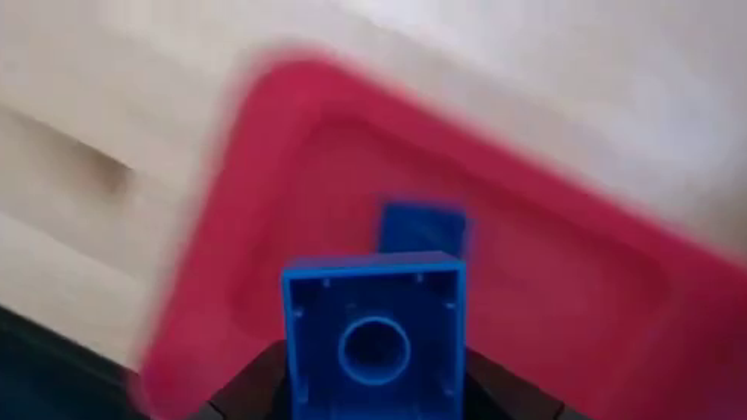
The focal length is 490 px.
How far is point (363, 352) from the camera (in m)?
0.10
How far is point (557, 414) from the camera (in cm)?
7.1
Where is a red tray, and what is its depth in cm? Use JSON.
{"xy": [652, 332], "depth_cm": 20.0}
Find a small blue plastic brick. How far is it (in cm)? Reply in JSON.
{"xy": [372, 305], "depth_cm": 9.2}
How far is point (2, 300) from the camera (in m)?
0.24
